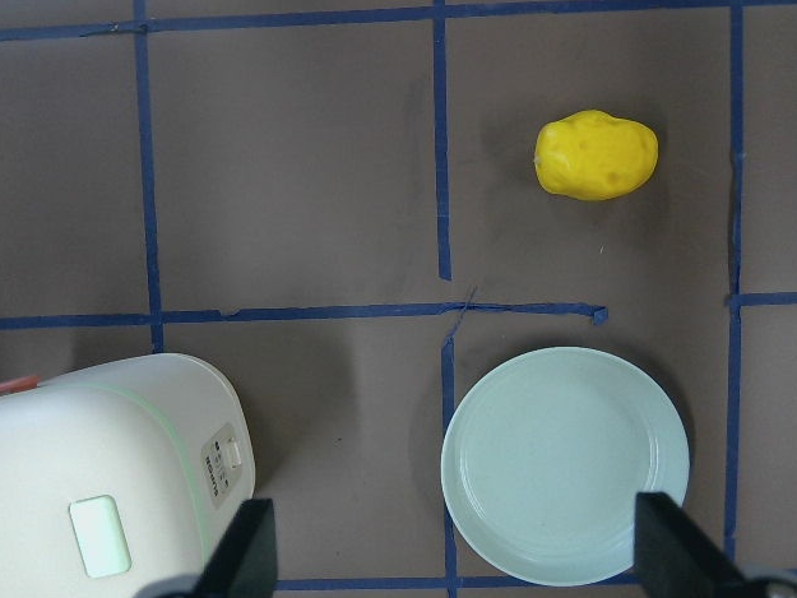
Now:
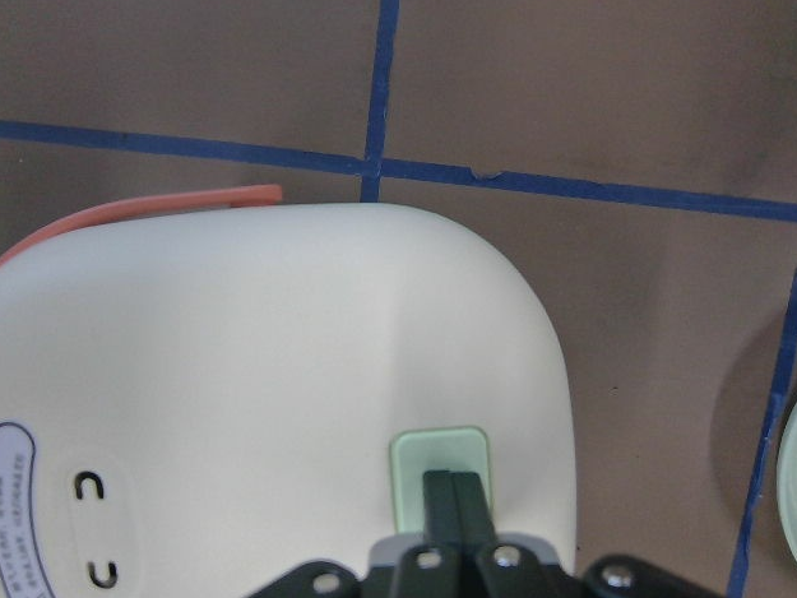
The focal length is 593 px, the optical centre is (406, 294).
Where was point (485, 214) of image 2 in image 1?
[233, 338]
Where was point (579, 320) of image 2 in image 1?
[307, 398]
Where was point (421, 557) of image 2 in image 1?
on the gripper
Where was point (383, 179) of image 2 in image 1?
[164, 325]
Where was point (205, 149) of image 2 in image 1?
[49, 322]
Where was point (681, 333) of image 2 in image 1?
[375, 397]
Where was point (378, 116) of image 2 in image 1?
[154, 286]
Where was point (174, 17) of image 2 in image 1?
[17, 242]
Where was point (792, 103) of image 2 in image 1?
[415, 240]
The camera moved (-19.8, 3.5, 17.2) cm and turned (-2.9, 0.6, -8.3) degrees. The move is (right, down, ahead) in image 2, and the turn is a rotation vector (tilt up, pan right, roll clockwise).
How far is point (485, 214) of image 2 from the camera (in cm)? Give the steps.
In image 1: (233, 338)
Lens distortion: small
With the camera's turn undone = (233, 338) rotated by (2.9, -0.6, 8.3) degrees = (224, 282)
Parallax in x = 224 - 485 = -261 px
Pixels from centre = 224 - 406 = -182 px
Depth = (focal length * move right - pixels from centre * move ahead) / parallax = (593 * (-19.8) - (-182) * 17.2) / (-261) = (-11741.4 - (-3130.4)) / (-261) = -8611 / (-261) = 33.0 cm
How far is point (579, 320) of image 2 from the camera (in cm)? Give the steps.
In image 1: (307, 398)
Lens distortion: small
With the camera's turn undone = (307, 398) rotated by (2.9, -0.6, 8.3) degrees = (290, 352)
Parallax in x = 290 - 579 = -289 px
Pixels from centre = 290 - 406 = -116 px
Depth = (focal length * move right - pixels from centre * move ahead) / parallax = (593 * (-19.8) - (-116) * 17.2) / (-289) = (-11741.4 - (-1995.2)) / (-289) = -9746.2 / (-289) = 33.7 cm
